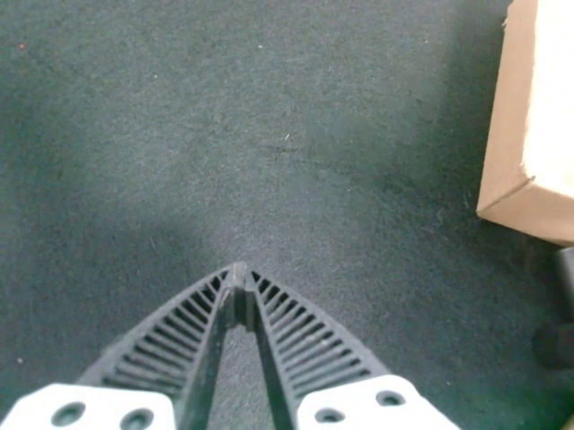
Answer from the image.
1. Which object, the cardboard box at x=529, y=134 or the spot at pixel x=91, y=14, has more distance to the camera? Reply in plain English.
That would be the spot at pixel x=91, y=14.
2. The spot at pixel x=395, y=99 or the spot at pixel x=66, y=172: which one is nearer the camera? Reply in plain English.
I'd say the spot at pixel x=66, y=172.
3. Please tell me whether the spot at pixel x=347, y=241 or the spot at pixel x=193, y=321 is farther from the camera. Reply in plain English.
The spot at pixel x=347, y=241 sits farther back.
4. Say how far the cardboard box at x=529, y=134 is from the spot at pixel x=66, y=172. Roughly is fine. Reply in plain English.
Best guess: 19 cm.
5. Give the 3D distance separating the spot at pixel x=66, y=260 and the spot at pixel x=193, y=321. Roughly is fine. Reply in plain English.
Around 9 cm.
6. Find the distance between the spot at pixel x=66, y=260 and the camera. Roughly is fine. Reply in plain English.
I'd say 17 cm.
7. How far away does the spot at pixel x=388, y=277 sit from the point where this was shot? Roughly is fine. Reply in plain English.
Approximately 17 cm.
